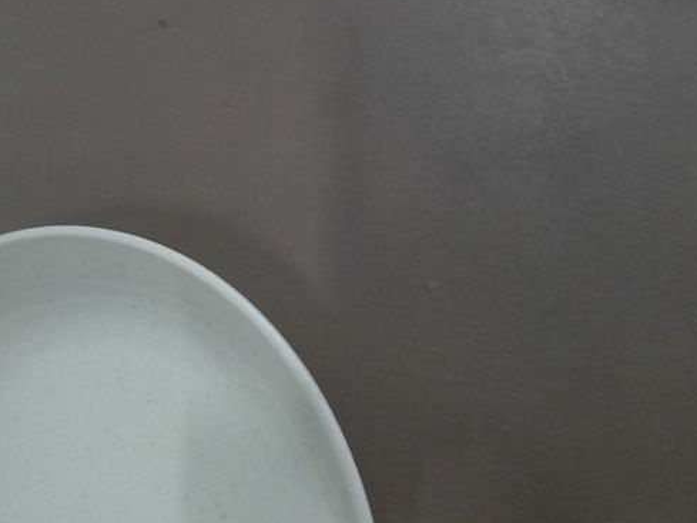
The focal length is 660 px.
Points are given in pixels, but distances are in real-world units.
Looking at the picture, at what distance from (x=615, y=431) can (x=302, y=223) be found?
10.8 centimetres

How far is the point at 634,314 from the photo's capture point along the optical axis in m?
0.185

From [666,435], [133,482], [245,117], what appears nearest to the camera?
[666,435]

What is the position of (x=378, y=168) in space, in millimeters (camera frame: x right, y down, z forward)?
(9, -29, 210)

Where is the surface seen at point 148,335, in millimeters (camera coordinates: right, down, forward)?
(-62, 23, 204)

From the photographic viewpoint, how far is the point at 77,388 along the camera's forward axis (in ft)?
0.684

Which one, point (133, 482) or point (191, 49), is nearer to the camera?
point (133, 482)

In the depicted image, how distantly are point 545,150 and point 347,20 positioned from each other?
8.0 centimetres

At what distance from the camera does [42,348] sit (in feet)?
0.690

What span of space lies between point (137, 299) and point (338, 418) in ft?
0.237

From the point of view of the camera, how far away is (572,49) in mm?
204

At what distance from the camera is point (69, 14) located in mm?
249

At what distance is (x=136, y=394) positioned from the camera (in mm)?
204

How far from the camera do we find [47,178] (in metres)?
0.237

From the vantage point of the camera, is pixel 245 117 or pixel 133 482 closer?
pixel 133 482

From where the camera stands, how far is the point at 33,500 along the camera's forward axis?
21.0 centimetres

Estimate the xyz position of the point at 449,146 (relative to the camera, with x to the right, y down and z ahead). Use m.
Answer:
(0.031, -0.036, 0.206)

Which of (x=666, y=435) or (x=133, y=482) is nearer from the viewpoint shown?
(x=666, y=435)

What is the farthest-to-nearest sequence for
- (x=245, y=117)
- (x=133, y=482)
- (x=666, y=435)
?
(x=245, y=117), (x=133, y=482), (x=666, y=435)

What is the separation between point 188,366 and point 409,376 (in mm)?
67

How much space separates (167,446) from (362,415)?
0.200 feet

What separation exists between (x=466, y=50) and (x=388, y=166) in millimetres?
45

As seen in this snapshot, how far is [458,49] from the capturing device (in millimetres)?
212
